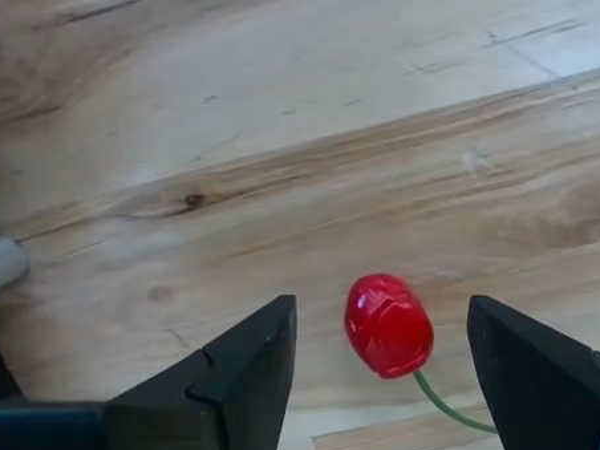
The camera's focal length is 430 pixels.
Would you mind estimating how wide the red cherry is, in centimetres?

The red cherry has a width of 2.0 cm.

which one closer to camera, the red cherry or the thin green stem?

Looking at the red cherry and the thin green stem, the camera sits closer to the red cherry.

